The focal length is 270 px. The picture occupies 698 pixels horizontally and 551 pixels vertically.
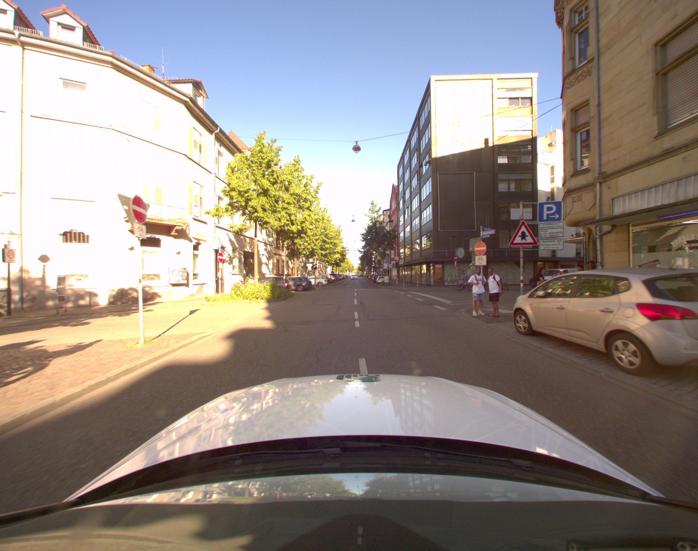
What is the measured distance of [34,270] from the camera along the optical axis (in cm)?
1367

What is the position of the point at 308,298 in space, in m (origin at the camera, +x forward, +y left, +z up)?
(17.19, 2.57, -1.47)

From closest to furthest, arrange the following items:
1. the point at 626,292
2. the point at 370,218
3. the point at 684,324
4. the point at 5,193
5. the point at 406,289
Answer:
the point at 684,324, the point at 626,292, the point at 5,193, the point at 406,289, the point at 370,218

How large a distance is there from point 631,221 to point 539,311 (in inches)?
208

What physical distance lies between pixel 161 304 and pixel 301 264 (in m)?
38.4

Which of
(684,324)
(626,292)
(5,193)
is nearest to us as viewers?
(684,324)

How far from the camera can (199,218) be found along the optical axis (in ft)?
63.2

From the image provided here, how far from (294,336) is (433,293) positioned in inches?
624

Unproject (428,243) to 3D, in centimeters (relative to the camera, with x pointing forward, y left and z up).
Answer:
(3535, -1068, 423)

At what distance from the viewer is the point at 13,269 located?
13.4 m

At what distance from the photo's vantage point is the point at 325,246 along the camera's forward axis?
42.3m

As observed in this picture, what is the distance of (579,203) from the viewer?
9.92 metres

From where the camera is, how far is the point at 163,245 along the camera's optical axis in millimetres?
16841

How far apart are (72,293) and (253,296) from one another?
883 cm

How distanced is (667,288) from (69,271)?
871 inches

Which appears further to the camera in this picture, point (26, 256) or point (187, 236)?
point (187, 236)

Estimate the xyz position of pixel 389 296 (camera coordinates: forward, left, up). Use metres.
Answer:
(17.70, -2.69, -1.40)

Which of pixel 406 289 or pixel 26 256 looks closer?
pixel 26 256

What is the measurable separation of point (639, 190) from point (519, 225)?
11.8 feet

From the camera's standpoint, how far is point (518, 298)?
6.94m

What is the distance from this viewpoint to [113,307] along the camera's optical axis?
14.2 meters

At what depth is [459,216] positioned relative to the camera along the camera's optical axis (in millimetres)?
28908

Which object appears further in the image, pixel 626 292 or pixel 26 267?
pixel 26 267
